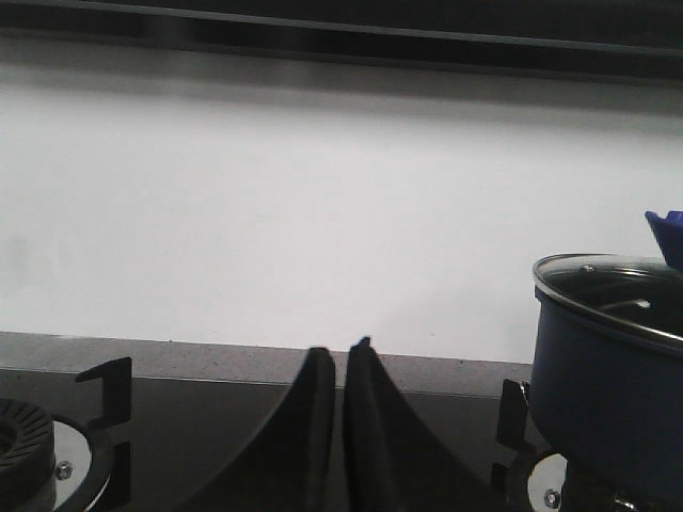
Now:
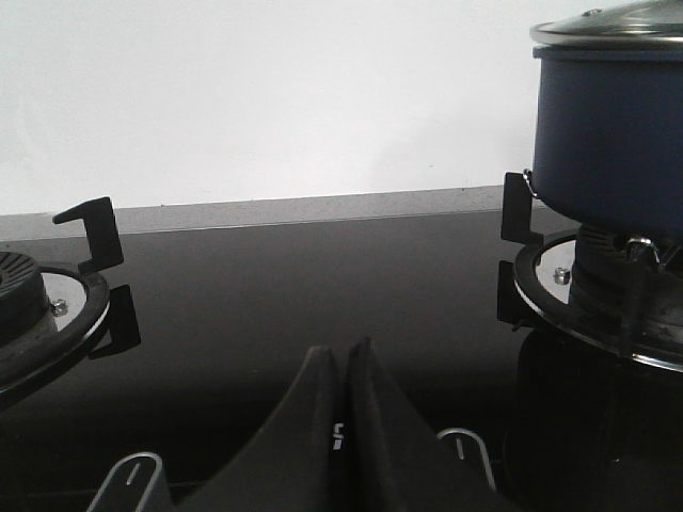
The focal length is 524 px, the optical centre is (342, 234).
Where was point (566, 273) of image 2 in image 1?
[556, 497]
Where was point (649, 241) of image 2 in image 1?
[632, 506]
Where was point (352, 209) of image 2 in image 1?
hidden
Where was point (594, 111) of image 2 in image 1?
[588, 370]
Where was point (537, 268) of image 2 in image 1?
[529, 484]
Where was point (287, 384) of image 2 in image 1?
out of view
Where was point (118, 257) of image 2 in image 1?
[127, 414]
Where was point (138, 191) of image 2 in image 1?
[150, 325]
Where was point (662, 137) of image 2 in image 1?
[647, 412]
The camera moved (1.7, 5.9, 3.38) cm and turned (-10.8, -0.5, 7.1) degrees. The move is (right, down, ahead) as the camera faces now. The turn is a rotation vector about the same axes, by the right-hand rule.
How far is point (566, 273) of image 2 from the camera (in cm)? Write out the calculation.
Match in image 1: (556, 497)
Lens distortion: small
Corrected for the turn = (556, 497) rotated by (10.8, 0.5, -7.1) degrees = (570, 358)
Disparity in y = 358 − 273 = 85 px
Pixels from centre = 358 − 234 = 124 px
Depth = (focal length × move down − pixels from centre × move ahead) ÷ disparity = (524 × 5.9 − 124 × 3.38) ÷ 85 = (3091.6 − 419.12) ÷ 85 = 2672.48 ÷ 85 = 31.4 cm
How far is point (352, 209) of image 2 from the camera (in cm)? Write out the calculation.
Match in image 1: hidden, so can't triangulate
Estimated depth ≈ 50.9 cm
